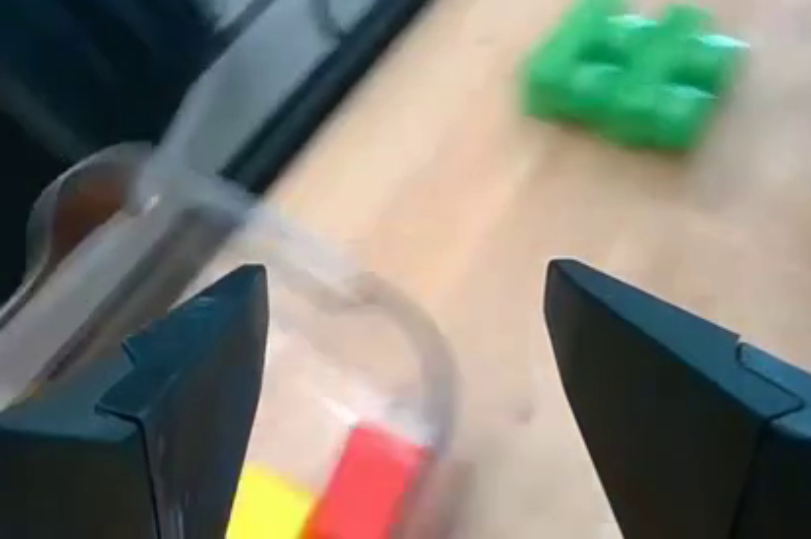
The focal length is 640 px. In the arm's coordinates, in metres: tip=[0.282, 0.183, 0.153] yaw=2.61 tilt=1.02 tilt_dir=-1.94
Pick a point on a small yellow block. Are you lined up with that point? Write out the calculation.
Small yellow block: at (272, 506)
Spot straight below the gripper: (493, 501)
Gap right in the image ≈ -0.074 m
Gap up in the image ≈ -0.003 m
Image right, in the arm's axes = (cos(yaw), sin(yaw)) = (cos(2.61), sin(2.61)) = (-0.862, 0.507)
Image up, in the arm's axes = (-sin(yaw), cos(yaw)) = (-0.507, -0.862)
Move = gap right × image right + gap up × image up = -0.074 × (-0.862, 0.507) + (-0.003) × (-0.507, -0.862) = (0.065, -0.035) m
Goal = tip + move = (0.282, 0.183) + (0.065, -0.035) = (0.347, 0.148) m
Distance to move = √(0.065² + (-0.035)²) = 0.074 m
Lined up (within 0.02 m)? 0.074 ≥ 0.02, so no
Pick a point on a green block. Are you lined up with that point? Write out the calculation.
Green block: at (626, 73)
Spot straight below the gripper: (493, 501)
Gap right in the image ≈ 0.085 m
Gap up in the image ≈ 0.161 m
Image right, in the arm's axes = (cos(yaw), sin(yaw)) = (cos(2.61), sin(2.61)) = (-0.862, 0.507)
Image up, in the arm's axes = (-sin(yaw), cos(yaw)) = (-0.507, -0.862)
Move = gap right × image right + gap up × image up = 0.085 × (-0.862, 0.507) + 0.161 × (-0.507, -0.862) = (-0.155, -0.096) m
Goal = tip + move = (0.282, 0.183) + (-0.155, -0.096) = (0.127, 0.087) m
Distance to move = √((-0.155)² + (-0.096)²) = 0.182 m
Lined up (within 0.02 m)? 0.182 ≥ 0.02, so no
